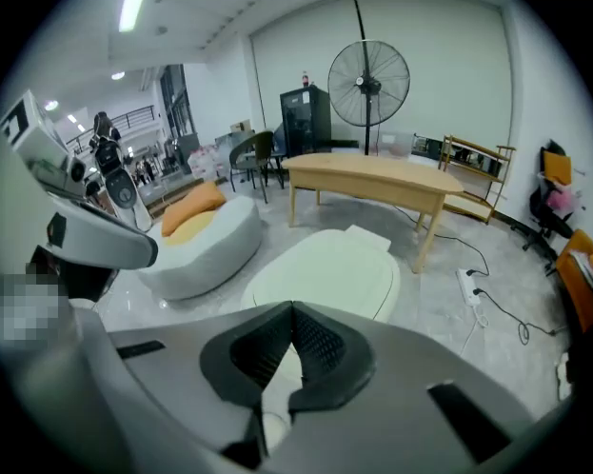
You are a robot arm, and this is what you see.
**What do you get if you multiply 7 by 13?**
91

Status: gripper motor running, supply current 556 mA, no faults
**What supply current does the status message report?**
556 mA

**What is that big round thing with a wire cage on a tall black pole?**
It is a large electric fan.

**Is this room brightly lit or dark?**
Brightly lit

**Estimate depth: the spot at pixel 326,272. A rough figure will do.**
About 24 cm.

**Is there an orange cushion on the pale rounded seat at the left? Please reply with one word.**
Yes

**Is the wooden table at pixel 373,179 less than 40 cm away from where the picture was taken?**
No

